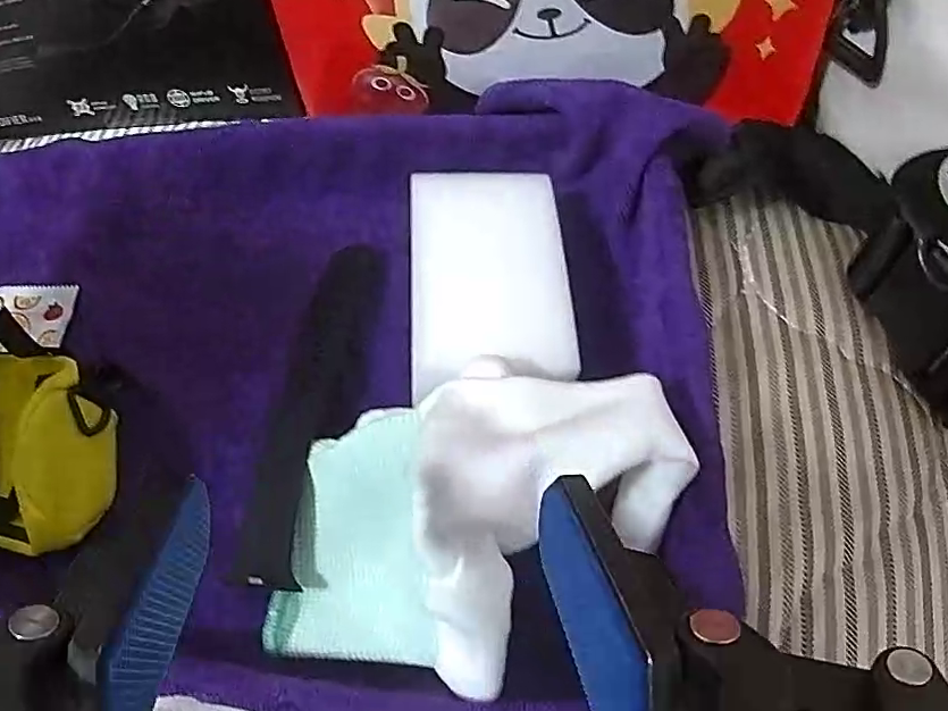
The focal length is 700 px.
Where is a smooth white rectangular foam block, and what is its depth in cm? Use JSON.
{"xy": [492, 262], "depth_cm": 22.1}
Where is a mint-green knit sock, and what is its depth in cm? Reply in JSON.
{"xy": [347, 559], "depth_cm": 19.0}
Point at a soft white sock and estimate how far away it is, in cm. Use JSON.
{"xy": [540, 446], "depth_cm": 16.0}
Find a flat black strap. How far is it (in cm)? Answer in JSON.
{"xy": [302, 412], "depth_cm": 22.9}
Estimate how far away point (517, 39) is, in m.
0.25
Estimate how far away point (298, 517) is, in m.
0.20
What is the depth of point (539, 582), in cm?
18.9
